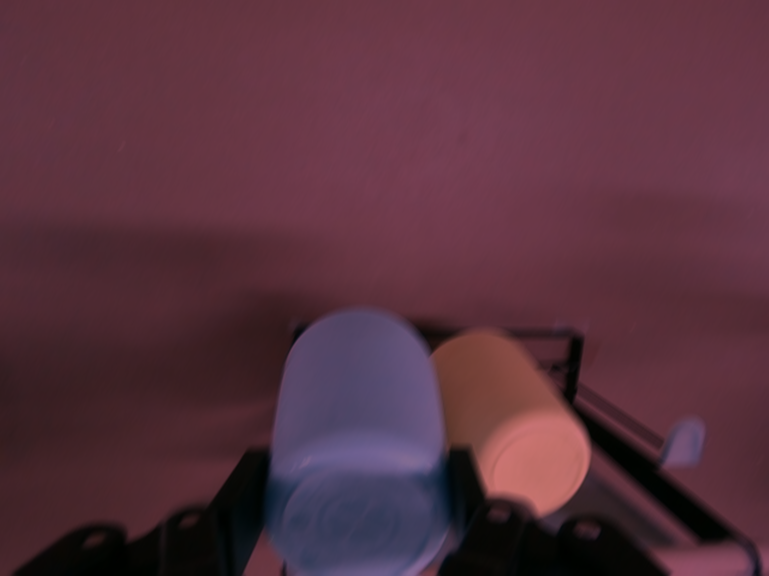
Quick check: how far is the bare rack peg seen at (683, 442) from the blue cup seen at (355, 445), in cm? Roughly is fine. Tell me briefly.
approx 22 cm
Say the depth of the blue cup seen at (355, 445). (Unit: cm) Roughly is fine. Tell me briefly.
Somewhere near 13 cm.
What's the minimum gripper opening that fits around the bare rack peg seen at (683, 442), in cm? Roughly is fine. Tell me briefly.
About 2 cm across.
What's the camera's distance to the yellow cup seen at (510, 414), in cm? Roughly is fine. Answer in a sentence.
It's 21 cm away.
